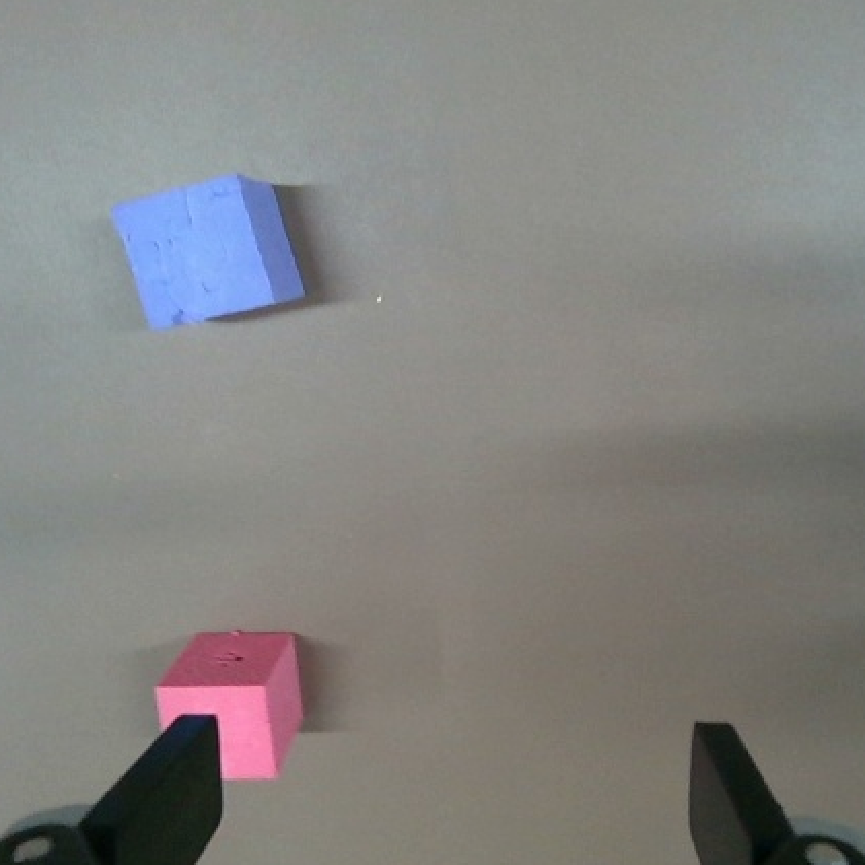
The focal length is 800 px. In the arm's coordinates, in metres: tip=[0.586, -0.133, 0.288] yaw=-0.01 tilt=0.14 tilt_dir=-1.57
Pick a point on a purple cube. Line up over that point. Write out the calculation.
Purple cube: pixel (209, 254)
Where the gripper would land: (487, 453)
Error right in the picture ≈ -0.125 m
Error up in the picture ≈ 0.111 m
Picture right, in the arm's axes = (cos(yaw), sin(yaw)) = (cos(-0.01), sin(-0.01)) = (1.000, -0.010)
Picture up, in the arm's axes = (-sin(yaw), cos(yaw)) = (0.010, 1.000)
Move = error right × picture right + error up × picture up = -0.125 × (1.000, -0.010) + 0.111 × (0.010, 1.000) = (-0.124, 0.112) m
New position = tip + move = (0.586, -0.133) + (-0.124, 0.112) = (0.462, -0.021) m
Distance to move = √((-0.124)² + 0.112²) = 0.167 m
Lined up already (within 0.02 m)? 0.167 ≥ 0.02, so no
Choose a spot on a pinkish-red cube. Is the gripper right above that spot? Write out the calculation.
Pinkish-red cube: pixel (237, 676)
Where the gripper would land: (487, 453)
Error right in the picture ≈ -0.138 m
Error up in the picture ≈ -0.112 m
Picture right, in the arm's axes = (cos(yaw), sin(yaw)) = (cos(-0.01), sin(-0.01)) = (1.000, -0.010)
Picture up, in the arm's axes = (-sin(yaw), cos(yaw)) = (0.010, 1.000)
Move = error right × picture right + error up × picture up = -0.138 × (1.000, -0.010) + (-0.112) × (0.010, 1.000) = (-0.139, -0.111) m
New position = tip + move = (0.586, -0.133) + (-0.139, -0.111) = (0.447, -0.244) m
Distance to move = √((-0.139)² + (-0.111)²) = 0.178 m
Lined up (within 0.02 m)? 0.178 ≥ 0.02, so no
